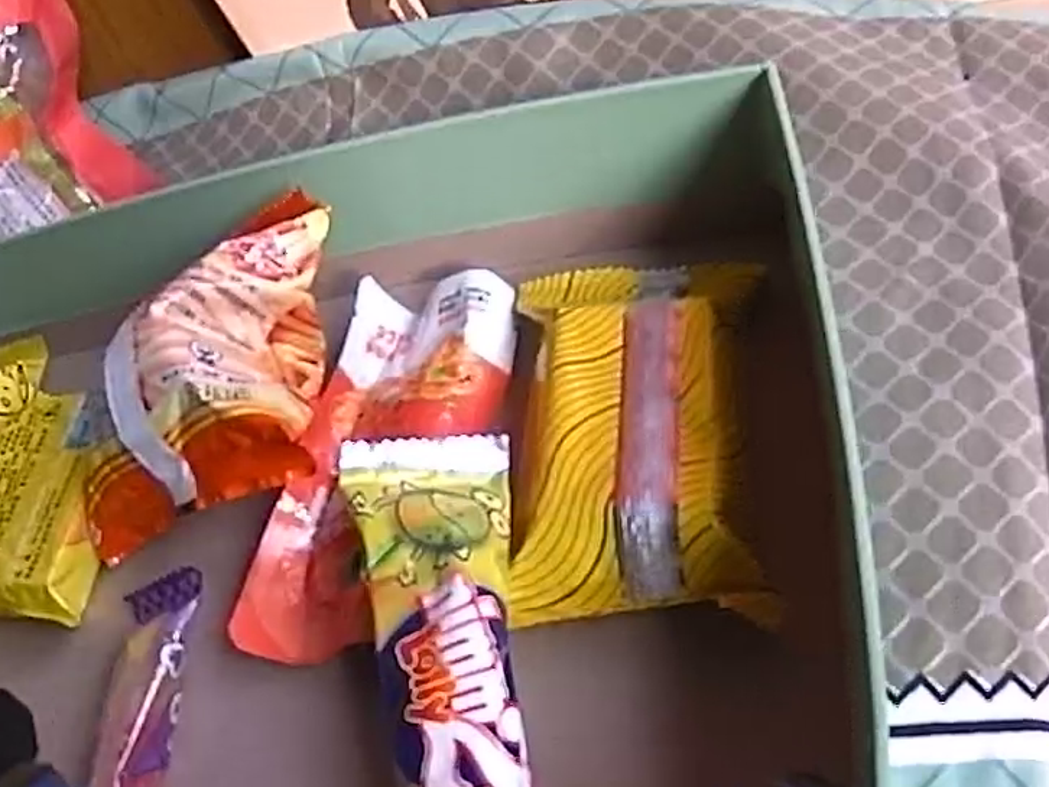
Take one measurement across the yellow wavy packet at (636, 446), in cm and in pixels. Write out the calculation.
Actual span ≈ 5.1 cm
Opposite edges: (522, 446), (740, 446)
Span in the image = 740 - 522 = 218 px
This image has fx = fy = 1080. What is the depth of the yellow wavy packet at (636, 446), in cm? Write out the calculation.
Depth = focal length * actual span / span in the image = 1080 * 5.1 / 218 = 25.3 cm
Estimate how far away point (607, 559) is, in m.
0.234
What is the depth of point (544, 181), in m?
0.293
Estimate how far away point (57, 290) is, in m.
0.350
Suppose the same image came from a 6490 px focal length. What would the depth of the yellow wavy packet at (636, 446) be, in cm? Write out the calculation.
Depth = focal length * actual span / span in the image = 6490 * 5.1 / 218 = 151.8 cm
